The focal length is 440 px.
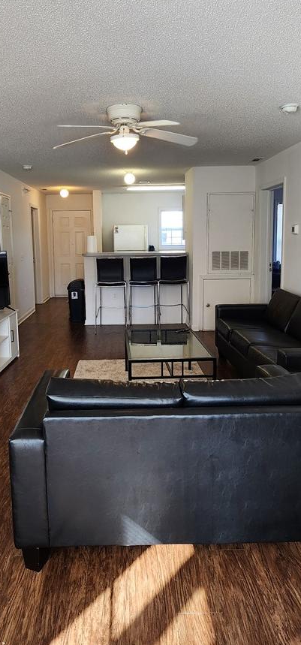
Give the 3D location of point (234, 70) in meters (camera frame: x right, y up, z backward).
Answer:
(0.51, 1.53, -2.58)

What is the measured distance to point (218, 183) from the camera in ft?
20.4

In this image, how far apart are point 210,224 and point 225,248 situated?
1.37 ft

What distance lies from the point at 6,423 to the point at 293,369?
2.23 metres

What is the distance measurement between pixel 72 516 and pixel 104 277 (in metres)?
4.97

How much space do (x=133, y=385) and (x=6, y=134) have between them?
3058mm

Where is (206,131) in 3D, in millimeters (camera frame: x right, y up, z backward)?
(527, 1826, -4074)

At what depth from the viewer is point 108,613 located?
5.73 feet

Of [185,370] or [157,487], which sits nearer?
[157,487]

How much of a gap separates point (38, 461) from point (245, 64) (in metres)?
2.40

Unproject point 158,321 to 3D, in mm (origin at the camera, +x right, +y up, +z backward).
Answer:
(119, 33, -6967)

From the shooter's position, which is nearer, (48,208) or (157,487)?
(157,487)

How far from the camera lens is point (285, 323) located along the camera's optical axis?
456 centimetres

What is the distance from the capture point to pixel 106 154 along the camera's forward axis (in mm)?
4825

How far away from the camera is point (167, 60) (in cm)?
237

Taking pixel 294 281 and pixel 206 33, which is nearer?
pixel 206 33

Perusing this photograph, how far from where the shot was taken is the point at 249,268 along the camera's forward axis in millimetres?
6479

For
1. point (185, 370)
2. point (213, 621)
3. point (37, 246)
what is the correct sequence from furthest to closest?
point (37, 246) → point (185, 370) → point (213, 621)

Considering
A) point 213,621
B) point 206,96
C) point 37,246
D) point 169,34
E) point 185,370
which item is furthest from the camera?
point 37,246

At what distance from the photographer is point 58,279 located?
32.3ft

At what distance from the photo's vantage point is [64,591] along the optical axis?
185cm

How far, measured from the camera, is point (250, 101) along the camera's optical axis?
3.19 m

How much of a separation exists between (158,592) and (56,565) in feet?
1.50
